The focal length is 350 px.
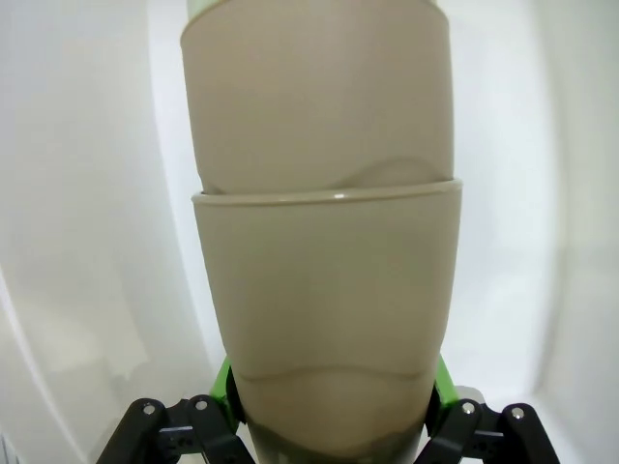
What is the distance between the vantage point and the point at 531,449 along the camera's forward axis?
6.6cm

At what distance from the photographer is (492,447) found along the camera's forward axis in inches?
3.16

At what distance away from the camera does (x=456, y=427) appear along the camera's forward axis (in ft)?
0.265

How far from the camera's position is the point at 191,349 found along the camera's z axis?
24.5cm

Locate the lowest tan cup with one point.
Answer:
(329,290)
